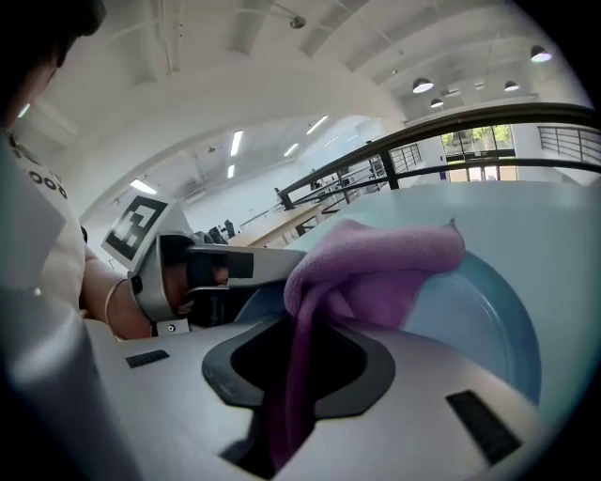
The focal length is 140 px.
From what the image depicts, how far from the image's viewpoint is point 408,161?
404.9cm

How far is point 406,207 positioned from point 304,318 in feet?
1.54

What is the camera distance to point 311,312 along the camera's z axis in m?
0.10

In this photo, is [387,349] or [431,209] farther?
[431,209]

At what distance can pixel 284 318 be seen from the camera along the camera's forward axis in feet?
0.30

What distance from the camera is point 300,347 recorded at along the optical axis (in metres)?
0.09

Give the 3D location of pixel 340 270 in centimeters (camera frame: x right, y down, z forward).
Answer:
(2.6, 1.9, 9.4)

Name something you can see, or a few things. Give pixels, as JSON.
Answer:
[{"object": "cloth", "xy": [376, 268]}, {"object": "plate", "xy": [493, 315]}]

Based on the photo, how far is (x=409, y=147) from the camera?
4.11 metres

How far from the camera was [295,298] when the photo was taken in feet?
0.32

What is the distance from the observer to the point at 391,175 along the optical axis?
0.71 meters

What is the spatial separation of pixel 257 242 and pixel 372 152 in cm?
94.5

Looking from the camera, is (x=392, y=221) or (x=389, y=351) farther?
(x=392, y=221)

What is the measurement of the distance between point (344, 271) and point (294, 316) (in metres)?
0.05

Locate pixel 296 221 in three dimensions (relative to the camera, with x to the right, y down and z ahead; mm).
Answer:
(-46, -167, 1099)

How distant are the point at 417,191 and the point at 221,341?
681 millimetres

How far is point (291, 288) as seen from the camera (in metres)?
0.10
